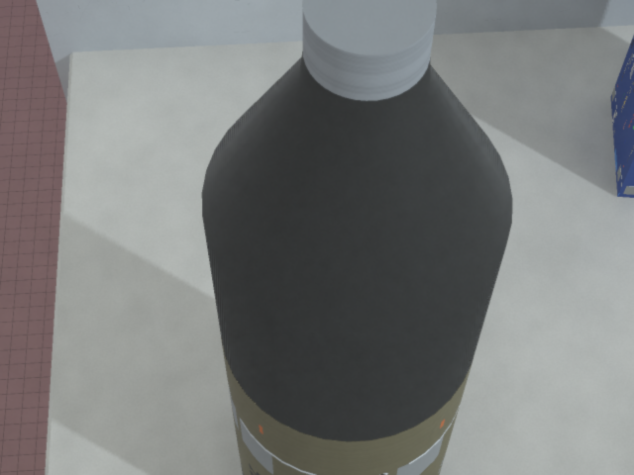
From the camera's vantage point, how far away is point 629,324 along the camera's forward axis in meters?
0.556

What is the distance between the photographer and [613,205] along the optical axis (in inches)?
23.32

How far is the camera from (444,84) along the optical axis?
0.935ft

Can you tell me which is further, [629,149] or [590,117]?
[590,117]

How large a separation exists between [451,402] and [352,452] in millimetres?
37

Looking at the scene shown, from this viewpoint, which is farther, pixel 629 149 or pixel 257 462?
pixel 629 149

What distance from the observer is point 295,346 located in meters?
0.308

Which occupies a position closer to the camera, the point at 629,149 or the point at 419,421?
the point at 419,421

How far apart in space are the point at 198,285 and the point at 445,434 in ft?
0.650

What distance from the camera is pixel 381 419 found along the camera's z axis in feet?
1.138

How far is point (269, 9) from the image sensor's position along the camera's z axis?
625 millimetres

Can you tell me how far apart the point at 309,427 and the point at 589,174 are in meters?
0.303

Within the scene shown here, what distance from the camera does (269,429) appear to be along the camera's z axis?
0.377 m

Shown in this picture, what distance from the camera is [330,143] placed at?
26.8cm

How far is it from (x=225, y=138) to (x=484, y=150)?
7.3 centimetres

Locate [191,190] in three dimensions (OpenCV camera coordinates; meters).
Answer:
(-0.067, -0.025, 0.596)

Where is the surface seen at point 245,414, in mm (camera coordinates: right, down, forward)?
(-25, 61, 389)
